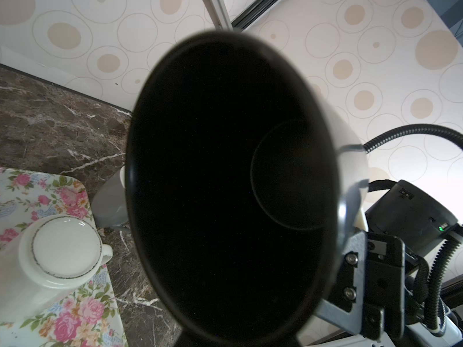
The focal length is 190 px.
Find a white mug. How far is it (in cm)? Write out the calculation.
Position in the image: (53, 258)
Edges: (13, 239), (61, 298)
Apparent size = √((61 - 13)² + (298 - 239)²) = 76 px
True size ≈ 7.5 cm
Depth = focal length × true size / apparent size = 190 × 7.5 / 76 = 18.8 cm
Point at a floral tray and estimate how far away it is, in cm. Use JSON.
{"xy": [7, 198], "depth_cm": 26.3}
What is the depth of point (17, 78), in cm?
37.5
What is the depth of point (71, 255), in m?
0.216
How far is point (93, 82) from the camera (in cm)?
54.4
